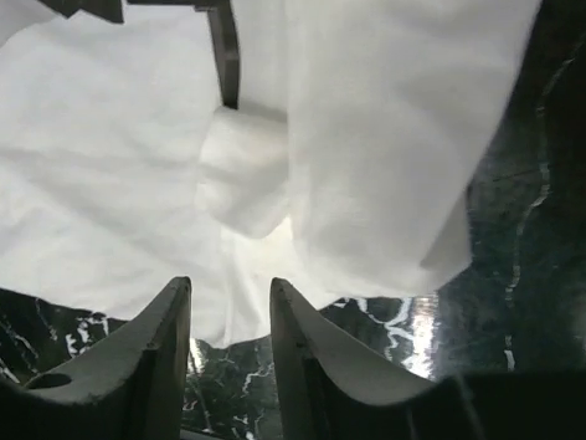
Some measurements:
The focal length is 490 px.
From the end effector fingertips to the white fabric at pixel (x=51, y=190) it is 0.16 m.
